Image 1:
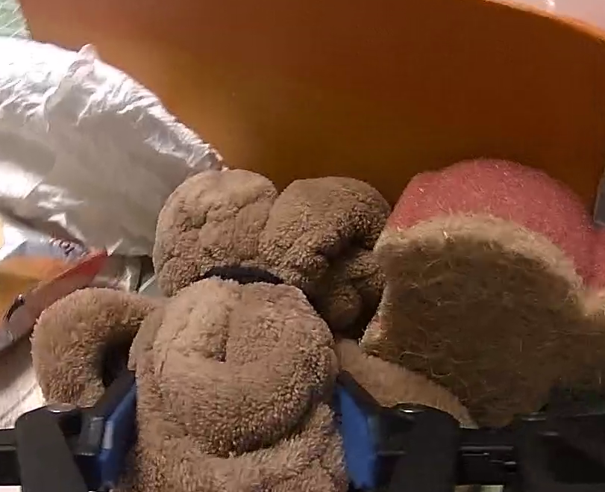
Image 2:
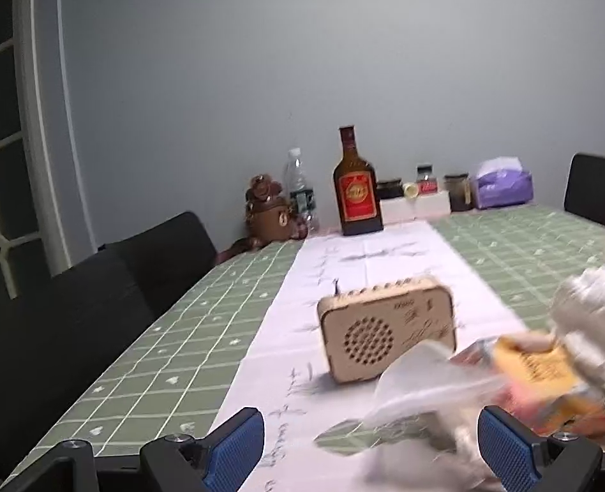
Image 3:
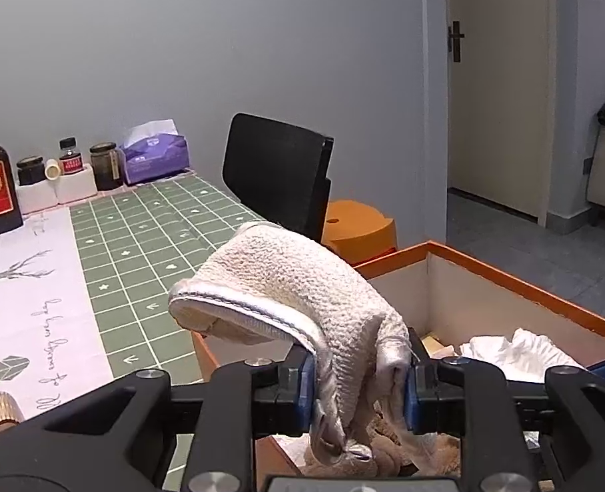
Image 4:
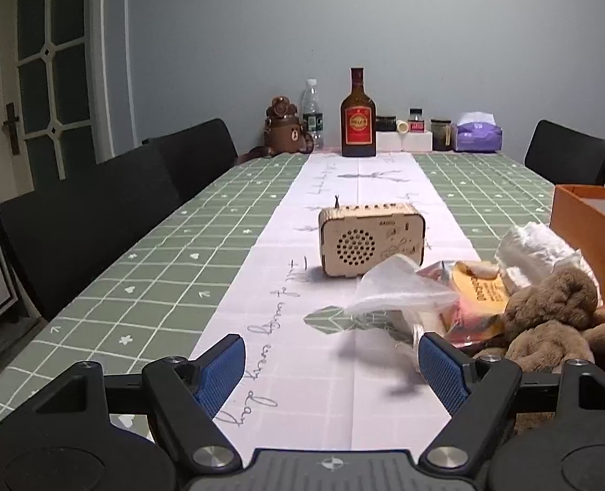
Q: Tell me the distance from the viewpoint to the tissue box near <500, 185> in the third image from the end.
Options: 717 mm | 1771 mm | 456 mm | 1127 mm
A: 1127 mm
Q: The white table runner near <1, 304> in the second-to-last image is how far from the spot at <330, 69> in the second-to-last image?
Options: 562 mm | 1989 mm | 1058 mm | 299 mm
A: 1058 mm
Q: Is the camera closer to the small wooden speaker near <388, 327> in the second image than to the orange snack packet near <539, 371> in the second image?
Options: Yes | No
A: No
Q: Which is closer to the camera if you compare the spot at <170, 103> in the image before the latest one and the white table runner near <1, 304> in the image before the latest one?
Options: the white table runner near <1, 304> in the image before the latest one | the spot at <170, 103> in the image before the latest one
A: the white table runner near <1, 304> in the image before the latest one
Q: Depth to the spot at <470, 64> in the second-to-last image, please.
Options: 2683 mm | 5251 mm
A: 2683 mm
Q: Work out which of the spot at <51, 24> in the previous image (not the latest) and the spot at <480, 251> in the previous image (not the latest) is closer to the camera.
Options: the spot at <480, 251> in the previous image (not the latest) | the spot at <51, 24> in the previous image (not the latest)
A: the spot at <51, 24> in the previous image (not the latest)
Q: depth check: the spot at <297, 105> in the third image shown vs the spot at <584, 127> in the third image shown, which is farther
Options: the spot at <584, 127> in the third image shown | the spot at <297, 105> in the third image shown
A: the spot at <584, 127> in the third image shown
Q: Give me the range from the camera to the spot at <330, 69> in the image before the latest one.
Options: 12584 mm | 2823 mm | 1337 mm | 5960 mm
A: 1337 mm
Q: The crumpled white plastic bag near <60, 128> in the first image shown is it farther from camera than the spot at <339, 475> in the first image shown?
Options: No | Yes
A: Yes
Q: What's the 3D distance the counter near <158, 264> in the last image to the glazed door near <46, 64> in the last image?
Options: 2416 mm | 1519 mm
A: 1519 mm
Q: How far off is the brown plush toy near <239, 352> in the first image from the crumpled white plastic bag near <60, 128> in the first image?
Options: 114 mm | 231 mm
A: 114 mm
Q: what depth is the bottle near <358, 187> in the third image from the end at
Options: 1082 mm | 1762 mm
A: 1082 mm
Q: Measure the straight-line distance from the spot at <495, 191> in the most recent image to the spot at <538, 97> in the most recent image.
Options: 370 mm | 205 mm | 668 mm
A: 668 mm
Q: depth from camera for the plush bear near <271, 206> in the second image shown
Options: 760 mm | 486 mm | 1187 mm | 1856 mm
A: 1187 mm
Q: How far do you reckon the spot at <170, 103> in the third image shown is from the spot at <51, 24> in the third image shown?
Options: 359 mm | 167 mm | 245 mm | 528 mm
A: 359 mm
